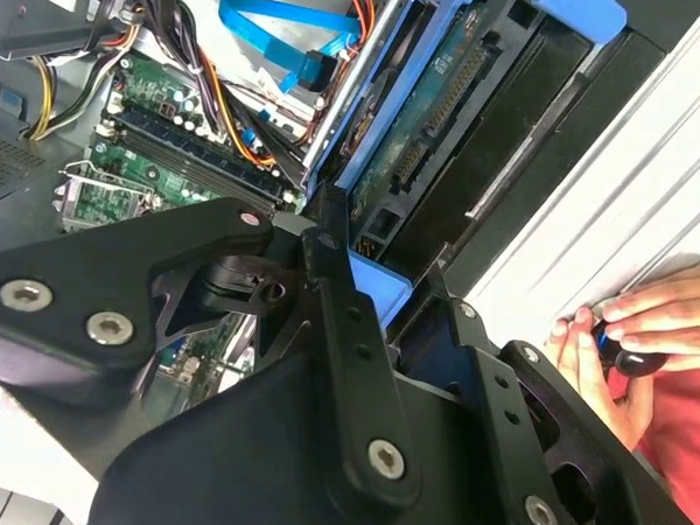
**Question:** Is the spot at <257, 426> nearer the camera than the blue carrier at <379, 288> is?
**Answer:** Yep.

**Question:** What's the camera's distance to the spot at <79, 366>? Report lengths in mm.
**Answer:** 62 mm.

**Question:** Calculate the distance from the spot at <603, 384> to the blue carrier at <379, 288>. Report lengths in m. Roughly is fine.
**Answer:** 0.41 m.

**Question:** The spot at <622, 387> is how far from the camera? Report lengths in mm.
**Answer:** 469 mm.

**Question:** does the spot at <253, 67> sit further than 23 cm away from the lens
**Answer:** Yep.

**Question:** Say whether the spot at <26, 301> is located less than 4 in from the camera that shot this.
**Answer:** Yep.

